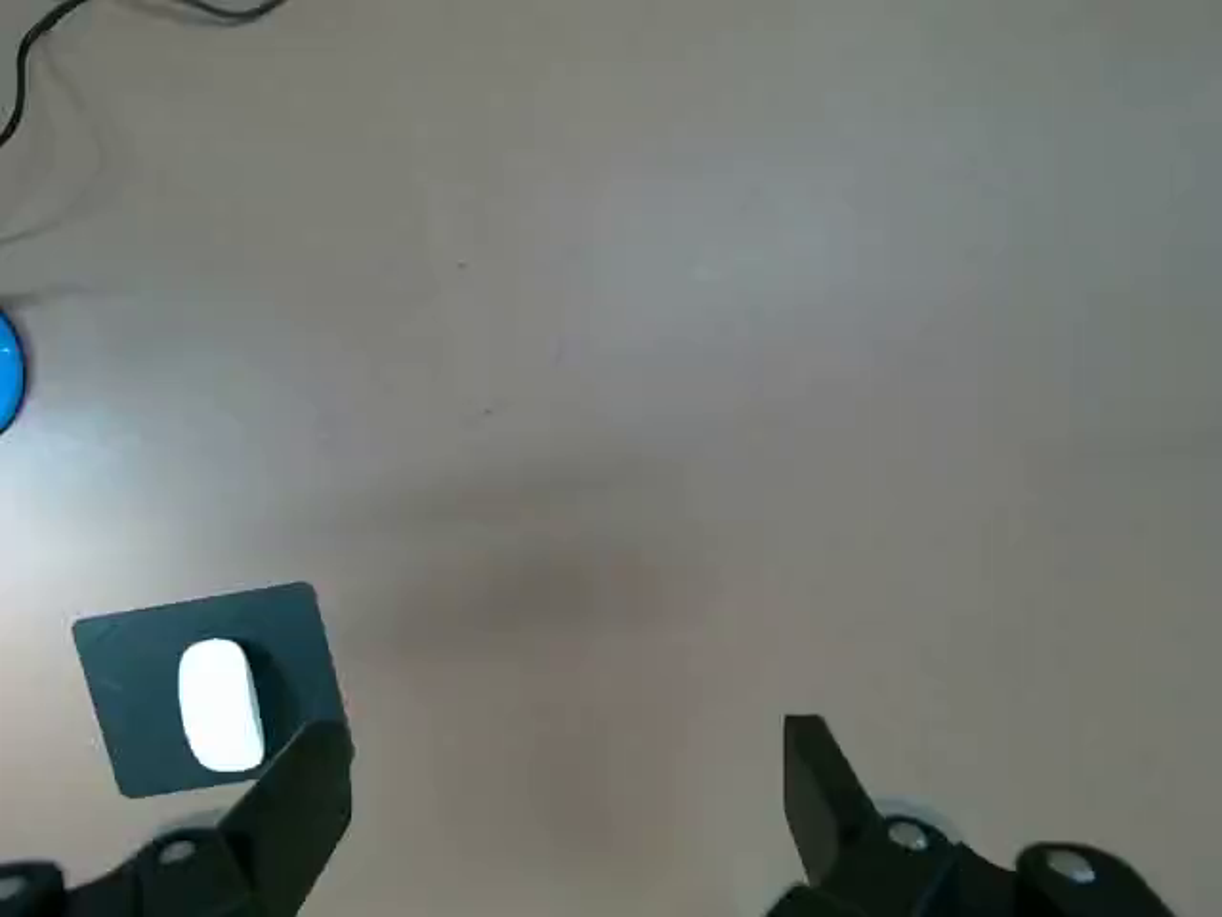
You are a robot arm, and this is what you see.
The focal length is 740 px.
Input: What does the mouse at pixel (216, 703) measure lengthwise?
Output: Looks like 112 millimetres.
Input: To pick up the mouse at pixel (216, 703), how wide is it across?
Output: About 63 millimetres.
Input: Please report the distance between the lens and the mouse at pixel (216, 703).
Output: Approximately 588 millimetres.
